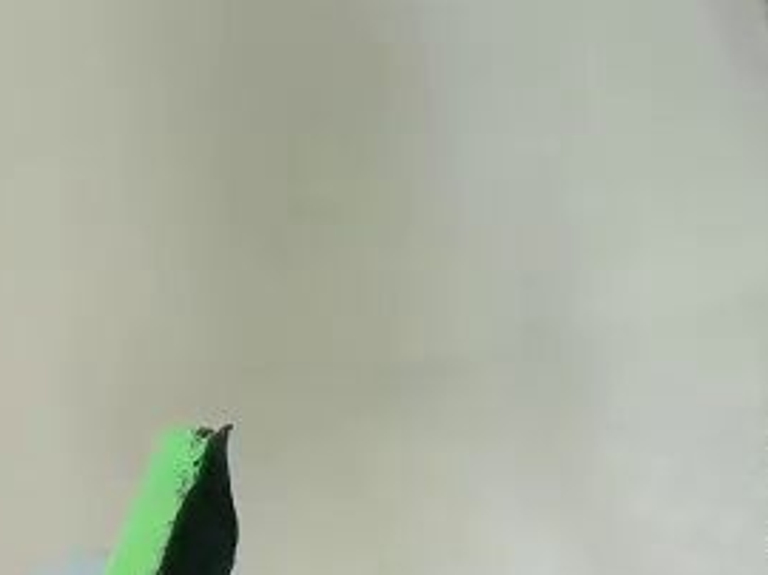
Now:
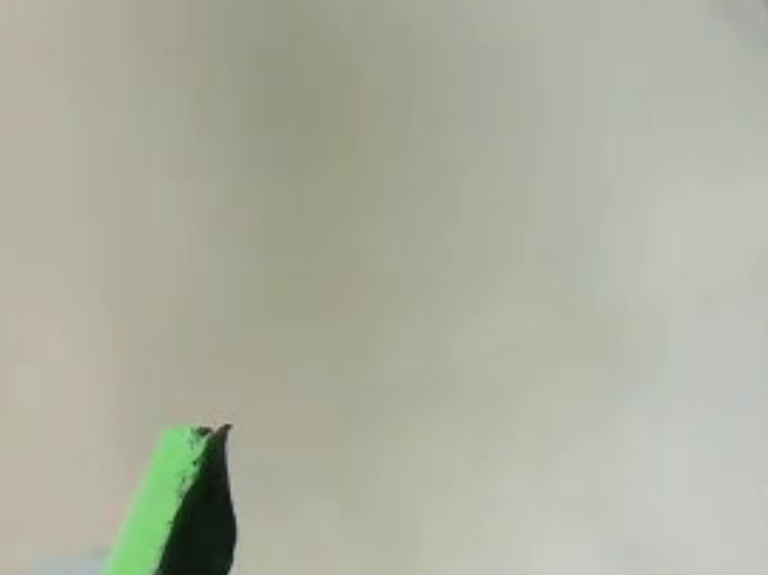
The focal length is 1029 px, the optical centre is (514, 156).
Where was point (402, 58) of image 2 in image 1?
[431, 53]
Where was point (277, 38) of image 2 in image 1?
[312, 21]
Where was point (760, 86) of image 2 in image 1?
[765, 116]
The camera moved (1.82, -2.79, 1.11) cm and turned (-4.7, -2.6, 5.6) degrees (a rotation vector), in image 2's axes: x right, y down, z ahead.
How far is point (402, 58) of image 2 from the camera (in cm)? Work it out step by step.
Match in image 1: (431, 53)
Lens distortion: small
Without the rotation = (431, 53) rotated by (4.7, 2.6, -5.6) degrees = (463, -26)
Disparity in y = -26 - 58 = -84 px
Pixels from centre = -26 - 156 = -182 px
Depth = (focal length × move down - pixels from centre × move ahead) / disparity = (1029 × (-2.79) - (-182) × 1.11) / (-84) = (-2870.91 - (-202.02)) / (-84) = -2668.89 / (-84) = 31.8 cm
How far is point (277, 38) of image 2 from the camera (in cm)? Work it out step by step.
Match in image 1: (312, 21)
Lens distortion: small
Without the rotation = (312, 21) rotated by (4.7, 2.6, -5.6) degrees = (341, -46)
Disparity in y = -46 - 38 = -84 px
Pixels from centre = -46 - 156 = -202 px
Depth = (focal length × move down - pixels from centre × move ahead) / disparity = (1029 × (-2.79) - (-202) × 1.11) / (-84) = (-2870.91 - (-224.22)) / (-84) = -2646.69 / (-84) = 31.5 cm
